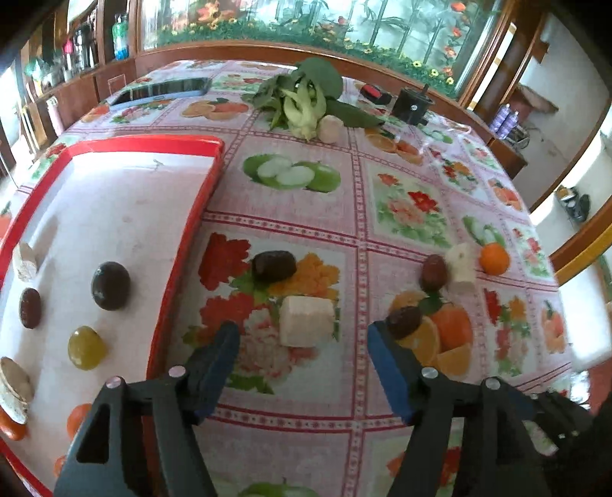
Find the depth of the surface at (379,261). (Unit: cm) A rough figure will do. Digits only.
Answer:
16
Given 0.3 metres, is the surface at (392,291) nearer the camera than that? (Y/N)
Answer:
Y.
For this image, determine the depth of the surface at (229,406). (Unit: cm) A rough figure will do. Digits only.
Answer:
10
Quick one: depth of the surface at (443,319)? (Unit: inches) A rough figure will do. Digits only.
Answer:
6
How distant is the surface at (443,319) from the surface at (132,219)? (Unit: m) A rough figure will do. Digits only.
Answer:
0.24
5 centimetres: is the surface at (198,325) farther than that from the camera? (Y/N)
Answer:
Y.
